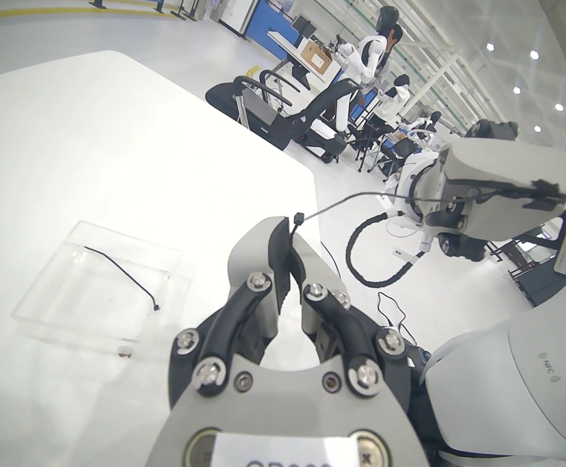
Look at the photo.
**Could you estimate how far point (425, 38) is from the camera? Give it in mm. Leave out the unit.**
3936

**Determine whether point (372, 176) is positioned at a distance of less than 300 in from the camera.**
Yep.

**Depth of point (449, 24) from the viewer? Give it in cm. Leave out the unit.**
357.1

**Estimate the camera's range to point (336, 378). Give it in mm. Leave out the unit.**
62

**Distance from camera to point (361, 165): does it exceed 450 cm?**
Nope.

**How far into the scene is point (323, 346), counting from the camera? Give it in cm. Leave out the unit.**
8.5

